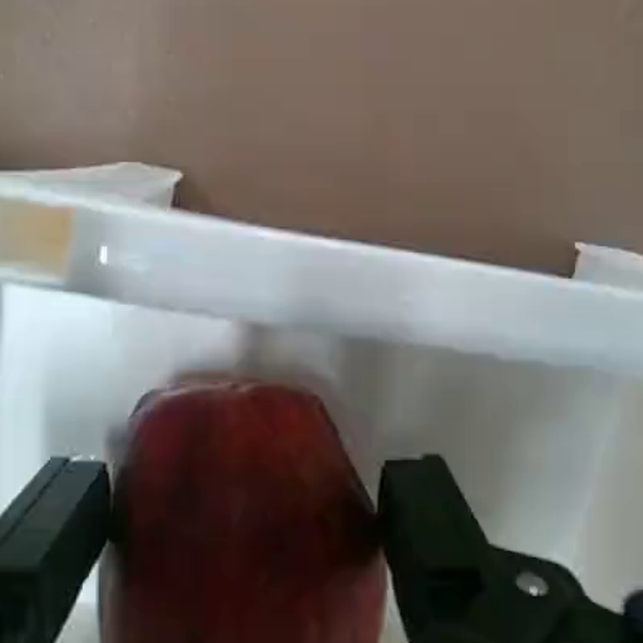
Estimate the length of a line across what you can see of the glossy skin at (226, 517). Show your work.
Real size ≈ 5.2 cm
Opposite edges: (120, 517), (371, 517)
Apparent size = 371 - 120 = 251 px
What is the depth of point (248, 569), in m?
0.118
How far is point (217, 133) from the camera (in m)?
0.178
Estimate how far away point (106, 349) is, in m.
0.187
